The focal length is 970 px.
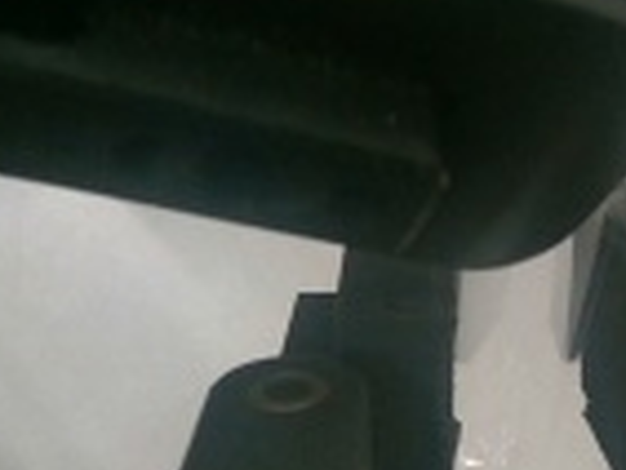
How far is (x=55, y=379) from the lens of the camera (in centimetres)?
19.6

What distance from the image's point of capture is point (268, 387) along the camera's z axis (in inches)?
2.95

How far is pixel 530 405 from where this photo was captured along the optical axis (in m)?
0.175

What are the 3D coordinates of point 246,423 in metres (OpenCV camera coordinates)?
(-0.005, 0.014, 0.070)

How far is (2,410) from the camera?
194mm

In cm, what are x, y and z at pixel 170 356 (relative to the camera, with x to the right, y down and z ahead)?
(-2.7, 2.4, 19.4)

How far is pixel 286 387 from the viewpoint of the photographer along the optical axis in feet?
0.246

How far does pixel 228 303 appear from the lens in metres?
0.198

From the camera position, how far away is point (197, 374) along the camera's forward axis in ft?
0.625

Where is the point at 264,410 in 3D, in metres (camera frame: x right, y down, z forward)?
(-0.003, 0.013, 0.072)

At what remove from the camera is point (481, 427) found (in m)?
0.175

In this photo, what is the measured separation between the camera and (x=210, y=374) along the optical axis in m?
0.190
